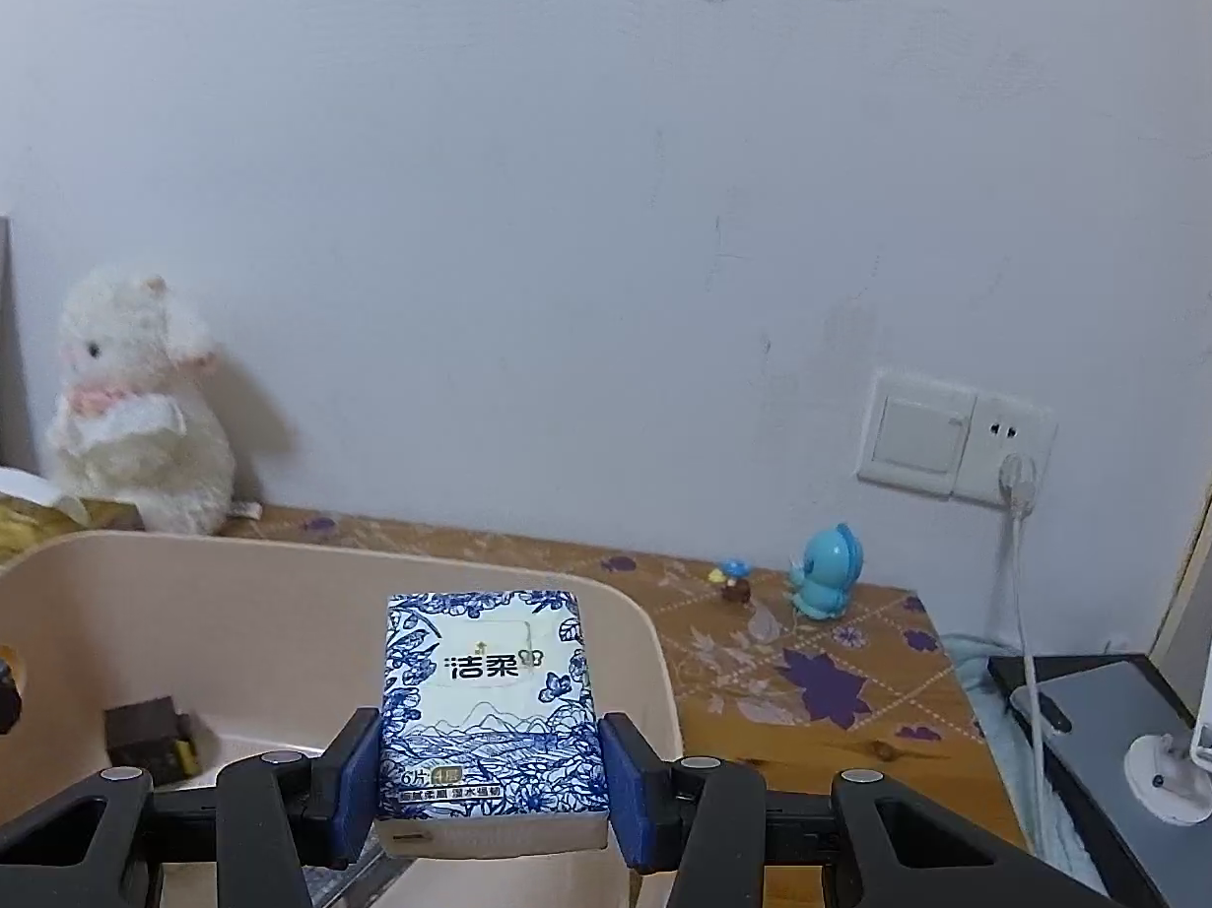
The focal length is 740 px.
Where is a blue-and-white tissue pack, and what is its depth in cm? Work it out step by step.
Pixel: (490, 755)
Opposite edges: (381, 728), (596, 721)
Apparent span = √((596 − 381)² + (728 − 721)²) = 215 px
Actual span ≈ 4.0 cm
Distance = focal length × actual span / apparent span = 740 × 4.0 / 215 = 13.8 cm
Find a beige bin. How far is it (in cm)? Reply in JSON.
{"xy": [265, 640], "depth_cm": 34.4}
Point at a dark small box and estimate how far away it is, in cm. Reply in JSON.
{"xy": [145, 733], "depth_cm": 32.9}
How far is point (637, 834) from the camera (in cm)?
10.1
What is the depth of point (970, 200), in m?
0.416
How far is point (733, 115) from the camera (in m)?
0.432
